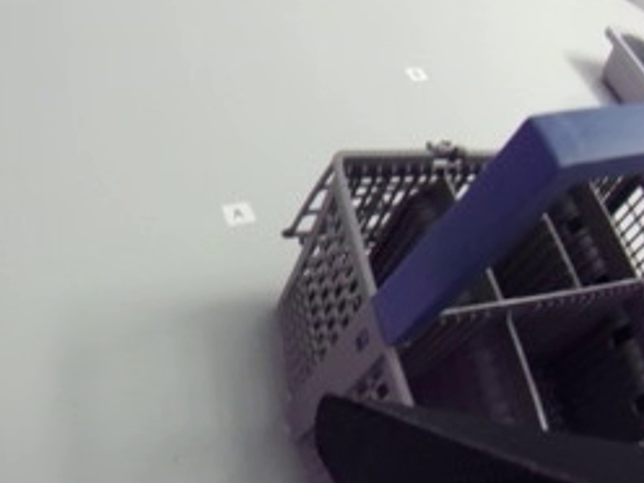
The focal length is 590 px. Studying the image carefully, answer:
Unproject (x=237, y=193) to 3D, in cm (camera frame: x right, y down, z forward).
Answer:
(-5.2, -3.0, 36.3)

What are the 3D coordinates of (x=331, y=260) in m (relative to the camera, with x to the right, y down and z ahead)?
(0.004, 0.008, 0.245)

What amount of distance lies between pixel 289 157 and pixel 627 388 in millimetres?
258

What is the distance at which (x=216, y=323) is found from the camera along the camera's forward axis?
309 mm

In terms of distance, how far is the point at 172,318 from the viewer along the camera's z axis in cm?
30.2

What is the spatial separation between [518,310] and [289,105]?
9.91 inches

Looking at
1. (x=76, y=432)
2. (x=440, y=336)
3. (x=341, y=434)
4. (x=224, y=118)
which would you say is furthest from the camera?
(x=224, y=118)

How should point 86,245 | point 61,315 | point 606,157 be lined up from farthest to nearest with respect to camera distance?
point 86,245 > point 61,315 > point 606,157

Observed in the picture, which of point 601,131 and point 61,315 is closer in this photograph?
point 601,131

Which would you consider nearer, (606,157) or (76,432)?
(606,157)

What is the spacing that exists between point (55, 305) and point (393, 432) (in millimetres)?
248

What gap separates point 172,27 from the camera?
0.443 m

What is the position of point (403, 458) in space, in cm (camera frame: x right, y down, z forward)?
(1.4, 3.1, 8.4)

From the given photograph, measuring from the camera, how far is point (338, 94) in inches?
17.66

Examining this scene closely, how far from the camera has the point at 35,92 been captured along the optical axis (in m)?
0.364

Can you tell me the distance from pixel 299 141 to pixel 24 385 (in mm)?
243

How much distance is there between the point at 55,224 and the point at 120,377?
0.334ft

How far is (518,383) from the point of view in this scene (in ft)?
0.719

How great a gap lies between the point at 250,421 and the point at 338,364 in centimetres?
8.2

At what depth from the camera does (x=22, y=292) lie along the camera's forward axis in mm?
282

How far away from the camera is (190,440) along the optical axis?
0.269 meters

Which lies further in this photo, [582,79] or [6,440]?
[582,79]

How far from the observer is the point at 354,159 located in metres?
0.239
